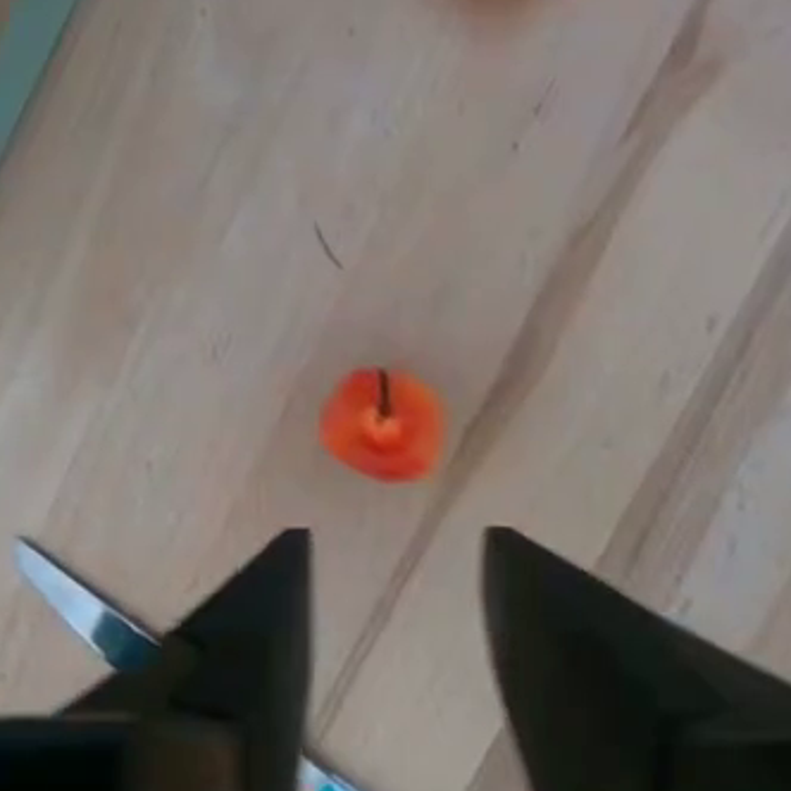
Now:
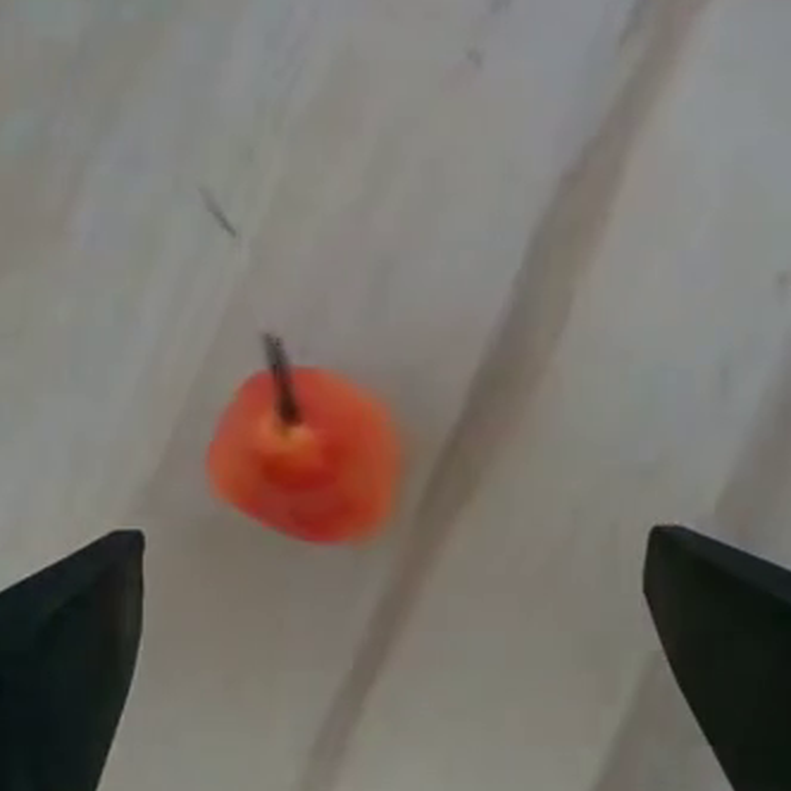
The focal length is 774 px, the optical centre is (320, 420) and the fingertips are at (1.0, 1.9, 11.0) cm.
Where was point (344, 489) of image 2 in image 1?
[409, 454]
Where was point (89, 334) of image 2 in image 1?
[234, 327]
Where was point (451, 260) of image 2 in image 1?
[487, 294]
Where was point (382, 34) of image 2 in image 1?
[453, 123]
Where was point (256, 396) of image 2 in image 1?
[360, 395]
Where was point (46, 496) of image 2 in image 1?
[201, 435]
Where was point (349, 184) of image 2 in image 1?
[420, 234]
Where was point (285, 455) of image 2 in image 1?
[378, 430]
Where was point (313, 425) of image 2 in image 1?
[397, 417]
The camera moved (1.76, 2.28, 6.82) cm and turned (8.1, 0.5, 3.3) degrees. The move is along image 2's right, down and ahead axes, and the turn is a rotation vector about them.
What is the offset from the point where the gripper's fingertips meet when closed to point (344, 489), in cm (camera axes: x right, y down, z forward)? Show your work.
Same point in image 1: (409, 454)
Lens distortion: small
With the camera's turn undone = (409, 454) rotated by (-8.1, -0.5, -3.3) degrees = (409, 560)
Parallax in y = 560 − 489 = 71 px
Pixels from centre = 560 − 420 = 140 px
Depth = (focal length × move down − pixels from centre × move ahead) ÷ parallax = (774 × 2.28 − 140 × 6.82) ÷ 71 = (1764.72 − 954.8) ÷ 71 = 809.92 ÷ 71 = 11.4 cm
Right of the camera = (x − centre x) × depth ÷ focal length = (344 − 320) × 11.4 ÷ 774 = 0.4 cm
Down from the camera = (y − centre y) × depth ÷ focal length = (489 − 420) × 11.4 ÷ 774 = 1.0 cm
From the fingertips = (right, down, depth) − fingertips = (0.4, 1.0, 11.4) − (1.0, 1.9, 11.0) = (-0.6, -0.9, 0.4) cm
Between the fingers? maybe
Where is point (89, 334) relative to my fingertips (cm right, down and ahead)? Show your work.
Same point in image 1: (234, 327)
Lens distortion: small
With the camera's turn undone = (234, 327) rotated by (-8.1, -0.5, -3.3) degrees = (226, 442)
Parallax in x = 226 − 89 = 137 px
Pixels from centre = 226 − 320 = -94 px
Depth = (focal length × move right − pixels from centre × move ahead) ÷ parallax = (774 × 1.76 − (-94) × 6.82) ÷ 137 = (1362.24 − (-641.08)) ÷ 137 = 2003.32 ÷ 137 = 14.6 cm
Right of the camera = (x − centre x) × depth ÷ focal length = (89 − 320) × 14.6 ÷ 774 = -4.4 cm
Down from the camera = (y − centre y) × depth ÷ focal length = (334 − 420) × 14.6 ÷ 774 = -1.6 cm
From the fingertips = (right, down, depth) − fingertips = (-4.4, -1.6, 14.6) − (1.0, 1.9, 11.0) = (-5.4, -3.5, 3.6) cm
Between the fingers? no
